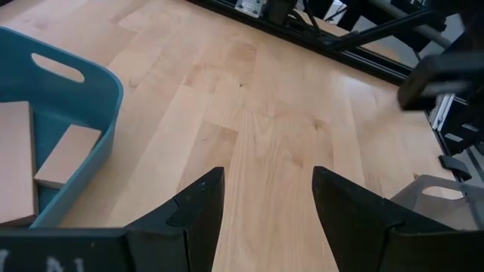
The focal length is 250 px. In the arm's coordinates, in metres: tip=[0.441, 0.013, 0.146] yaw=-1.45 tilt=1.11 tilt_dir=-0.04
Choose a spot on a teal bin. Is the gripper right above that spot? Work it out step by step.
Teal bin: pixel (68, 101)
Spot straight below the gripper: (202, 267)
Error right in the image ≈ -0.157 m
Error up in the image ≈ 0.128 m
Image right, in the arm's axes = (cos(yaw), sin(yaw)) = (cos(-1.45), sin(-1.45)) = (0.121, -0.993)
Image up, in the arm's axes = (-sin(yaw), cos(yaw)) = (0.993, 0.121)
Move = error right × image right + error up × image up = -0.157 × (0.121, -0.993) + 0.128 × (0.993, 0.121) = (0.108, 0.171) m
New position = tip + move = (0.441, 0.013) + (0.108, 0.171) = (0.549, 0.184) m
Distance to move = √(0.108² + 0.171²) = 0.202 m
Lined up (within 0.02 m)? 0.202 ≥ 0.02, so no
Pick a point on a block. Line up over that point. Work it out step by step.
Block: pixel (72, 148)
Spot straight below the gripper: (202, 267)
Error right in the image ≈ -0.136 m
Error up in the image ≈ 0.084 m
Image right, in the arm's axes = (cos(yaw), sin(yaw)) = (cos(-1.45), sin(-1.45)) = (0.121, -0.993)
Image up, in the arm's axes = (-sin(yaw), cos(yaw)) = (0.993, 0.121)
Move = error right × image right + error up × image up = -0.136 × (0.121, -0.993) + 0.084 × (0.993, 0.121) = (0.067, 0.145) m
New position = tip + move = (0.441, 0.013) + (0.067, 0.145) = (0.508, 0.158) m
Distance to move = √(0.067² + 0.145²) = 0.160 m
Lined up before moving (within 0.02 m)? 0.160 ≥ 0.02, so no
